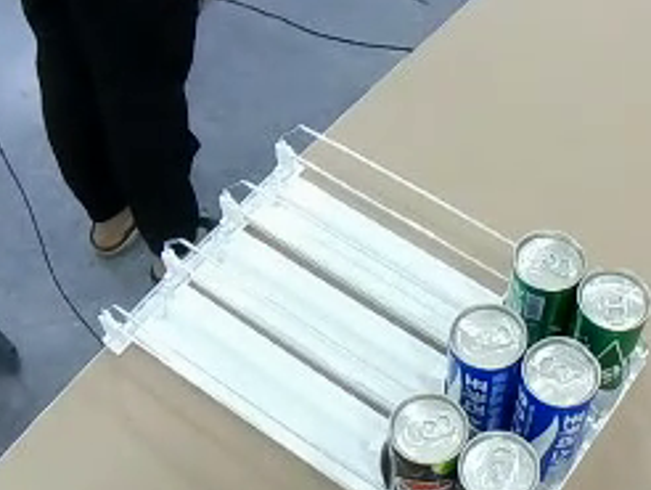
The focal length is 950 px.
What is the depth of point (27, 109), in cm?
207.9
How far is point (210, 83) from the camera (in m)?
2.140
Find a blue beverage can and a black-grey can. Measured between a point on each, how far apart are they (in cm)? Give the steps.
Blue beverage can: pixel (488, 337), depth: about 62.3 cm
Black-grey can: pixel (430, 425), depth: about 60.9 cm
Offset across the image: about 6.8 cm
Depth offset = 62.3 - 60.9 = 1.4 cm
Straight-line distance = sqrt(offset across the image^2 + depth offset^2) = sqrt(6.8^2 + 1.4^2) = 6.9 cm
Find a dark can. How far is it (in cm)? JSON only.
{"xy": [498, 464], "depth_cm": 59.8}
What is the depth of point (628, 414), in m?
0.758
